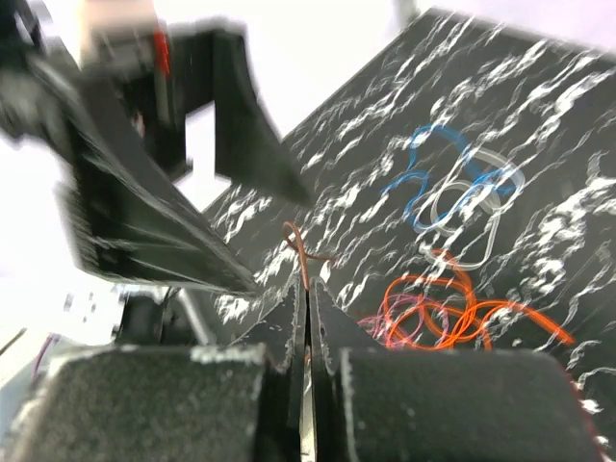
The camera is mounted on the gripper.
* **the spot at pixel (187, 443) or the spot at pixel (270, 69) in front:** the spot at pixel (187, 443)
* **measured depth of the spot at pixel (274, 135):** 9 inches
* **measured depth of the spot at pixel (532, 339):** 16 inches
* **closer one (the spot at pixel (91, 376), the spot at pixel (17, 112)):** the spot at pixel (91, 376)
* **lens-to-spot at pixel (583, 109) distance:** 20 inches
